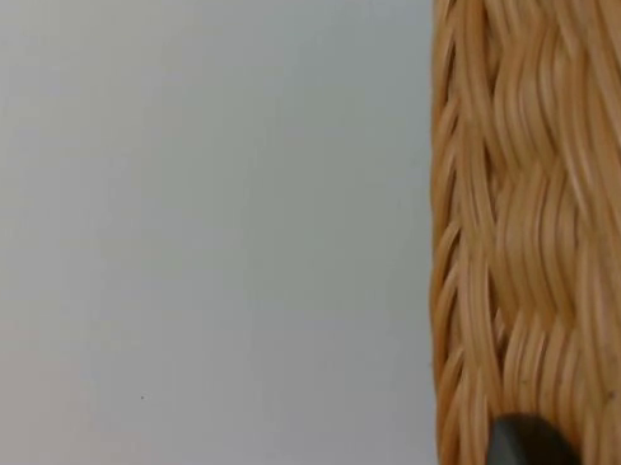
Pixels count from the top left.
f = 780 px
How far is the spot at pixel 103,464 from me, looking through this camera? Answer in m. Round it. Number only.
Answer:
0.23
The spot at pixel 108,276 — depth? Answer in m. Round it. Number only.
Answer:
0.24
Which has more distance from the camera: the spot at pixel 372,247 or the spot at pixel 103,407?
Answer:
spot at pixel 372,247
How far does the spot at pixel 332,73 lie from the point of view of this shot? Answer in m. Round it. Number only.
Answer:
0.29
camera to the spot at pixel 0,250 distance pls
Answer in m. Round it. Number only.
Answer:
0.23
